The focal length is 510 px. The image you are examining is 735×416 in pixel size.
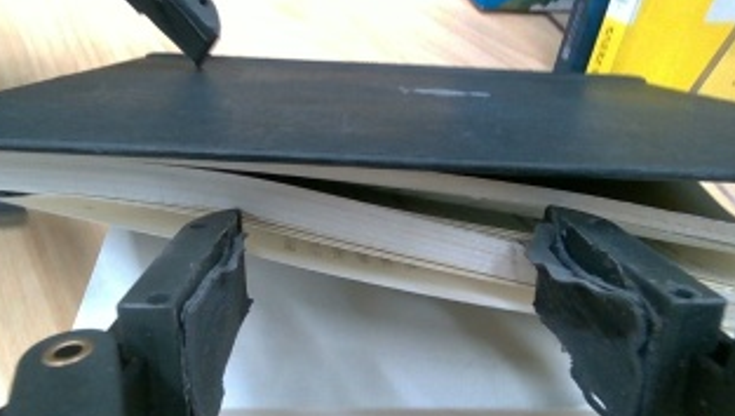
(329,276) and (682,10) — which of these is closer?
(329,276)

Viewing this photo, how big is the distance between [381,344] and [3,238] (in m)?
0.142

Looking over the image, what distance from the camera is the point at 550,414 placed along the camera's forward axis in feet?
0.524

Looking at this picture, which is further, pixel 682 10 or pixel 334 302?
pixel 682 10

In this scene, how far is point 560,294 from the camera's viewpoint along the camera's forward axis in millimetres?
87

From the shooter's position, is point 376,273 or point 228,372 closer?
point 376,273

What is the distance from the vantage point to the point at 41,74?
0.243 m

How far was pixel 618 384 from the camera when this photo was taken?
7.5cm

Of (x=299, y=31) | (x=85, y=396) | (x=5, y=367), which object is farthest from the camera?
(x=299, y=31)

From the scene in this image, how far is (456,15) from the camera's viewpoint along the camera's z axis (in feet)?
1.035

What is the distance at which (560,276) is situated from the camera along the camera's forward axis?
86mm

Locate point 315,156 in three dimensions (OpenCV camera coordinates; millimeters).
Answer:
(-8, -8, 79)

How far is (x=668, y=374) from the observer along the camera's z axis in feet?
0.227

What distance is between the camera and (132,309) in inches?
2.47

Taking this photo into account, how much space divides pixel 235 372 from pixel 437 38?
219 mm

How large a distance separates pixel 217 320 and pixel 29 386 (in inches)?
1.04

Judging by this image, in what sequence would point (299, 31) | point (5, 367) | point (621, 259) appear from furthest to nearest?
point (299, 31), point (5, 367), point (621, 259)

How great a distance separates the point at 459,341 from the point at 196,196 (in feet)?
0.351

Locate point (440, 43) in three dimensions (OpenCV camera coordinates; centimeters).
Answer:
(4.2, -9.5, 29.4)

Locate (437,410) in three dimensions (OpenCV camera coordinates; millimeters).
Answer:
(22, 62, 158)

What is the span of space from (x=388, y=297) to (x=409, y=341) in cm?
1.8

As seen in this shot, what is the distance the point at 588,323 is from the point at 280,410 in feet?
0.336

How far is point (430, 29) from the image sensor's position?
0.302 m
